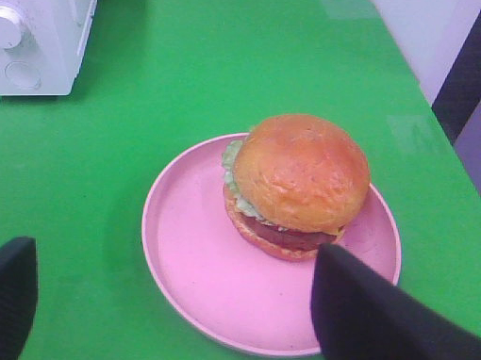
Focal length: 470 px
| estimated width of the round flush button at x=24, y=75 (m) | 0.035 |
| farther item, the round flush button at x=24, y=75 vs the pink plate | round flush button |
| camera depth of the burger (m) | 0.332 |
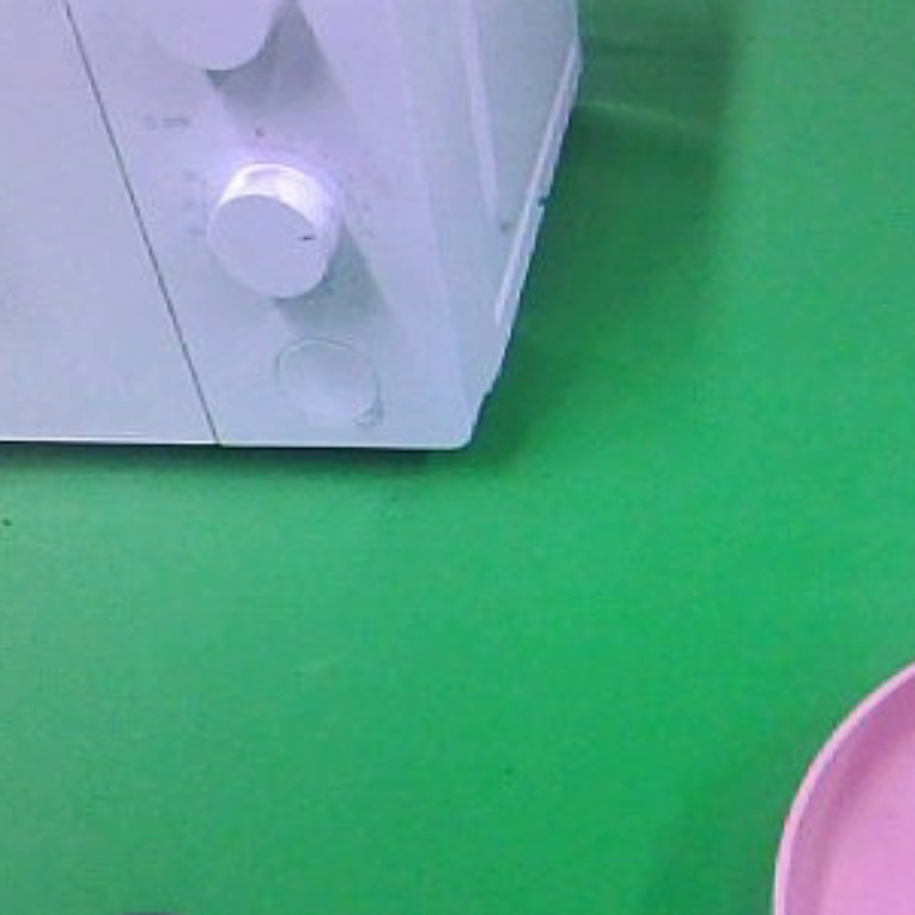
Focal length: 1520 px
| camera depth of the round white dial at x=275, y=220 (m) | 0.449 |
